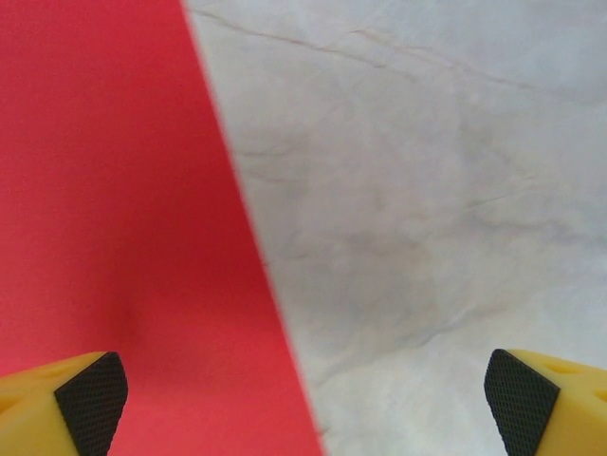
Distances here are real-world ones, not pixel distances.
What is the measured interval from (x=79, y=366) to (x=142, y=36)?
80 mm

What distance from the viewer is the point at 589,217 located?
117 millimetres

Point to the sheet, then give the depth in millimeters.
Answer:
[114, 190], 99 millimeters

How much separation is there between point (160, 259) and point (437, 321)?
86 mm

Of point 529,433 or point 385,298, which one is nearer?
point 529,433

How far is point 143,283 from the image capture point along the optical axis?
10.4 cm

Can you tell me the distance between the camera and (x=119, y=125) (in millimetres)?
97

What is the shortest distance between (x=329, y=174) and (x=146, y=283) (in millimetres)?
60

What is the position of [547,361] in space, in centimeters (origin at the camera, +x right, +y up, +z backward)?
(5.4, -2.9, -8.0)

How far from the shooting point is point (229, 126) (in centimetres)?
10.0

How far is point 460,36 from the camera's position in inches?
4.06

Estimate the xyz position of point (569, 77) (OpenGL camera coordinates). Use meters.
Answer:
(0.080, 0.045, -0.109)

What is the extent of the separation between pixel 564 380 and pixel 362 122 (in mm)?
75

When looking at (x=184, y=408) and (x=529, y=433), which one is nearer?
(x=529, y=433)

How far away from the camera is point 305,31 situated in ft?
0.322

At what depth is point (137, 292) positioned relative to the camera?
10.4 cm

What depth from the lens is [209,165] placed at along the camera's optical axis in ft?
0.331
